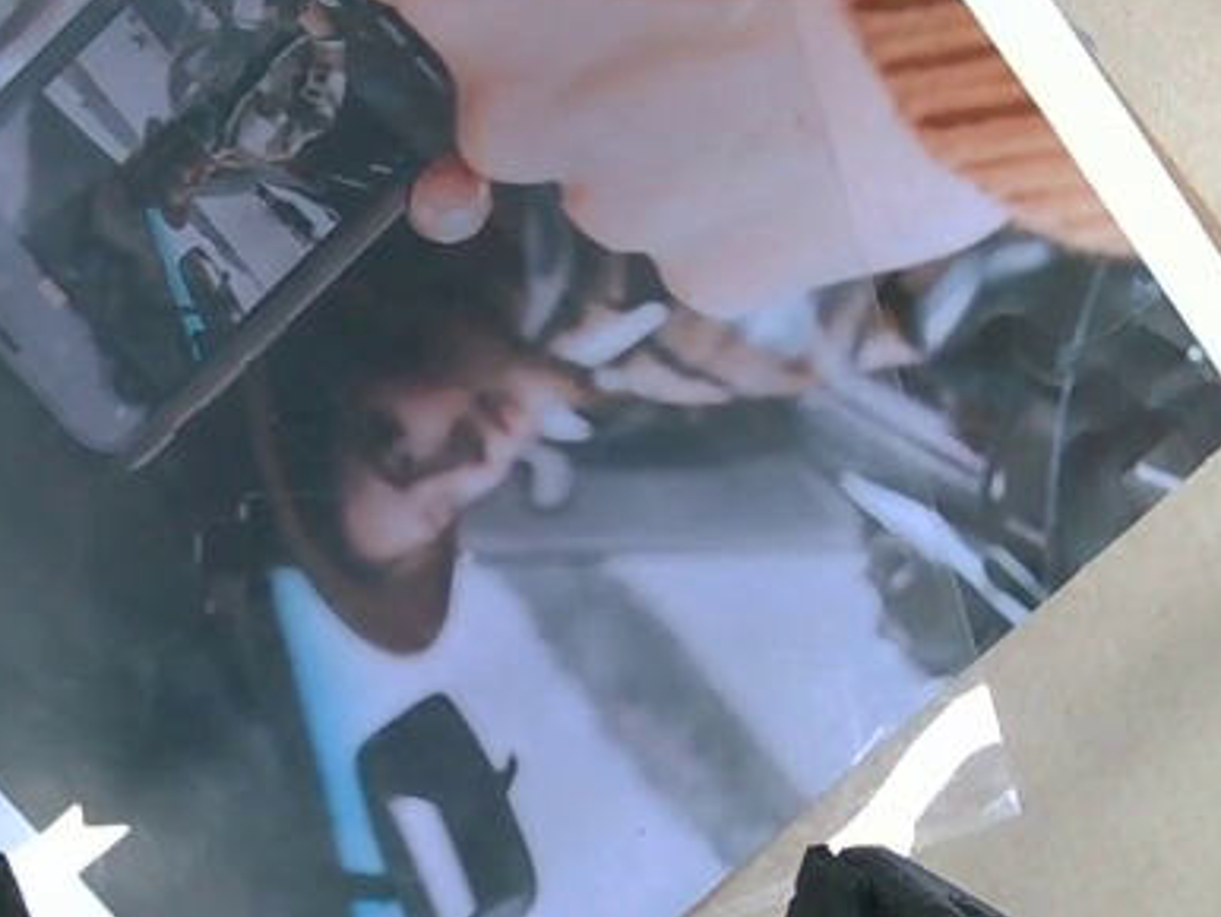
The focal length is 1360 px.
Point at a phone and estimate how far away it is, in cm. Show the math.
Location: (185, 166)
Opposite edges: (64, 33), (319, 293)
Span in pixels = √((319 - 64)² + (293 - 33)²) = 364 px
True span ≈ 7.0 cm
Depth = focal length × true span / span in pixels = 1360 × 7.0 / 364 = 26.2 cm
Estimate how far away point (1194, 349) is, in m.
0.308
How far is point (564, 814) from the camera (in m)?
0.296
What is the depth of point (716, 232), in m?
0.290
